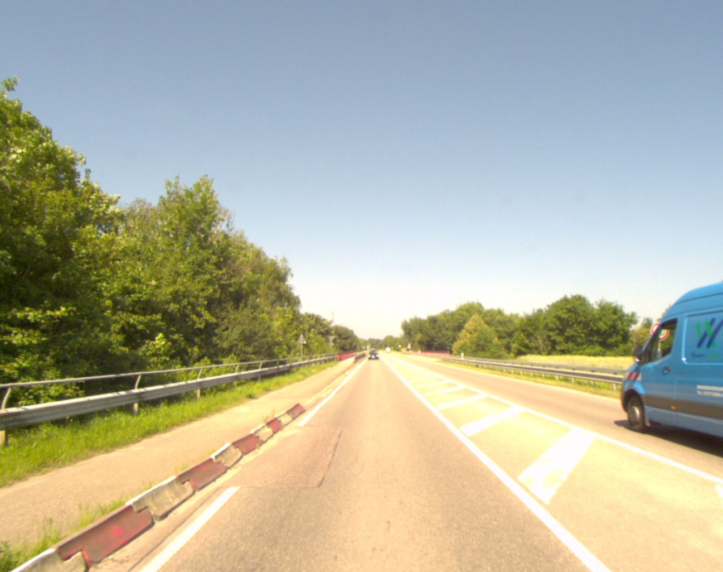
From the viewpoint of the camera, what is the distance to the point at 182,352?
18.8 m

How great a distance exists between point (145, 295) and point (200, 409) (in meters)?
5.33

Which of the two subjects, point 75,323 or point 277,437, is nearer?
point 277,437

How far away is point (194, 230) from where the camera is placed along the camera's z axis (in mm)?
24950

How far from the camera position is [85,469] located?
7.22 meters

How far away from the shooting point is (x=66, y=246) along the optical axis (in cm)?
1247

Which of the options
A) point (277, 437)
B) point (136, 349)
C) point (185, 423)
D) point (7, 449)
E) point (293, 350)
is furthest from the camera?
point (293, 350)

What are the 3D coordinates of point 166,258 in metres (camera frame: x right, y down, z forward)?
(-9.19, -1.16, 24.36)

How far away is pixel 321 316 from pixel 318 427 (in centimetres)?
5782

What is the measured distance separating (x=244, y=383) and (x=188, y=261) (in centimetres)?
691

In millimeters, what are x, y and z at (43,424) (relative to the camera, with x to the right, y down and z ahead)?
(-5306, 2327, 8312)

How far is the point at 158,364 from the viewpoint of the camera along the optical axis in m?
14.5

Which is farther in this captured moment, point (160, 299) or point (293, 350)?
point (293, 350)

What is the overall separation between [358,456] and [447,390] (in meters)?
2.58

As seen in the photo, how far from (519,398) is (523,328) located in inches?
2701

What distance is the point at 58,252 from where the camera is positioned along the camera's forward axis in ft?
40.4

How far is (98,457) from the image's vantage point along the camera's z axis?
7.82m

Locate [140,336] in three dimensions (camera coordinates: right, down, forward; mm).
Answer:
(-7325, 1729, 16758)

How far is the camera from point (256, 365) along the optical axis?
23.1m

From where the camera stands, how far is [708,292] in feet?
24.2

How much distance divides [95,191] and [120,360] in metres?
4.01

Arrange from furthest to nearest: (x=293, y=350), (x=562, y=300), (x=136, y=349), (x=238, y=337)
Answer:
(x=562, y=300) > (x=293, y=350) > (x=238, y=337) > (x=136, y=349)

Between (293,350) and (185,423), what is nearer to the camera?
(185,423)
